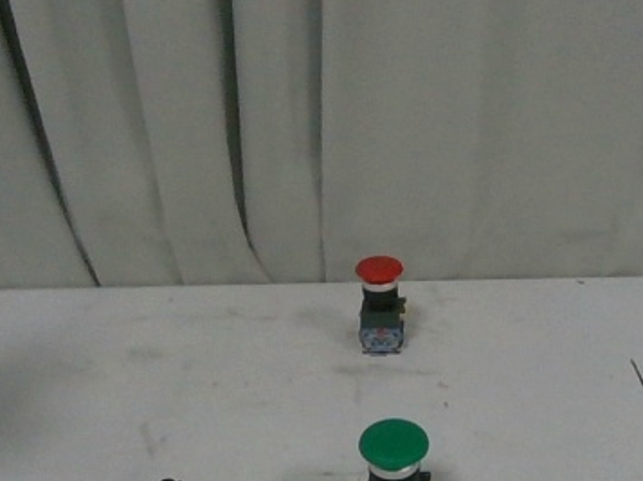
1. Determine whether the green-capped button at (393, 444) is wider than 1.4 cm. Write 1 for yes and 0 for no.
1
